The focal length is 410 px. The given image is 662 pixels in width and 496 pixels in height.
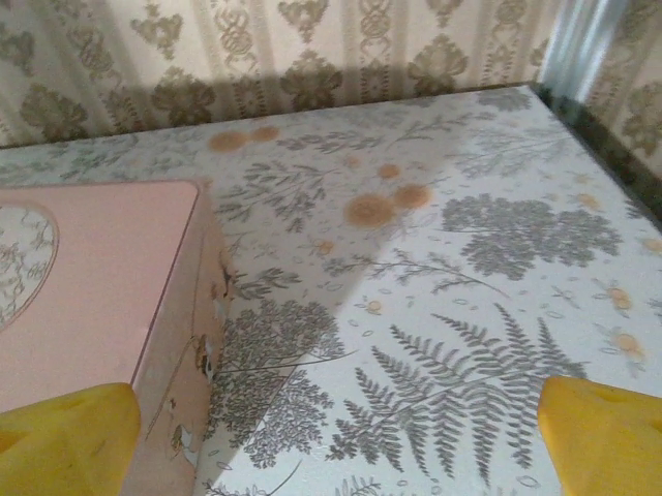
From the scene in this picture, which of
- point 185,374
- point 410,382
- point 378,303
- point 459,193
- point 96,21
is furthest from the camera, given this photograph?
point 96,21

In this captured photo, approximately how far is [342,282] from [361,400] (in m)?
0.087

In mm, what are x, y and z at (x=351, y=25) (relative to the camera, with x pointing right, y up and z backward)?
(17, 226, -408)

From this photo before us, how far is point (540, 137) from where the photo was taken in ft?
1.291

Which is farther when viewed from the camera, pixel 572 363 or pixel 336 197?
pixel 336 197

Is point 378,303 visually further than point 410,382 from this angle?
Yes

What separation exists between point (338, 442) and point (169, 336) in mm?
109

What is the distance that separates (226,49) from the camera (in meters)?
0.409

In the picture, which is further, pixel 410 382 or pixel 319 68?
pixel 319 68

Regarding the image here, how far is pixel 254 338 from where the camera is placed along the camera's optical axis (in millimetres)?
267

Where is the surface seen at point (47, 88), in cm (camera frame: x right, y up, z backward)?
(-29.9, 16.6, -41.6)

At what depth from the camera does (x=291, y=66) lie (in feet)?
1.417

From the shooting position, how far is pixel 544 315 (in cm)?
26.5

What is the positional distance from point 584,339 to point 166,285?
0.818 feet

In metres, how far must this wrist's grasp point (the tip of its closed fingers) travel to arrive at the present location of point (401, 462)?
0.147

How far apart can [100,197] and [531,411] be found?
0.278 m

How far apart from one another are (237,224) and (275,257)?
0.173 ft

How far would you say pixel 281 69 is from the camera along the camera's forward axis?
1.419 feet

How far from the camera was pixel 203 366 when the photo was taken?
23.1cm

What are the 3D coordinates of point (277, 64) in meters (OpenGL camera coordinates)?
(-0.060, 0.195, -0.428)

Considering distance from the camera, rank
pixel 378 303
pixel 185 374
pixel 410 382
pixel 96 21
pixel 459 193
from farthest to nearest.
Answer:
pixel 96 21, pixel 459 193, pixel 378 303, pixel 410 382, pixel 185 374

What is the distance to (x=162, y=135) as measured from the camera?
0.439 metres

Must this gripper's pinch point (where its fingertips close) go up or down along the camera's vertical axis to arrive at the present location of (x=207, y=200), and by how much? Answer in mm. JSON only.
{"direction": "up", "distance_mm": 64}

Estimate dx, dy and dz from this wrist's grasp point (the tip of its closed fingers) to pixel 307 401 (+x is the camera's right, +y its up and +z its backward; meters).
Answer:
(-0.017, -0.055, -0.145)

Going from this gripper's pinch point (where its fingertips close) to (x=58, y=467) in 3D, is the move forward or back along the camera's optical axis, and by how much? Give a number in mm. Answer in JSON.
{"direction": "back", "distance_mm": 25}

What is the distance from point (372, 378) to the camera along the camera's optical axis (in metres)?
0.245

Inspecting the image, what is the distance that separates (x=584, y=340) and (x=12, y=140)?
587 millimetres
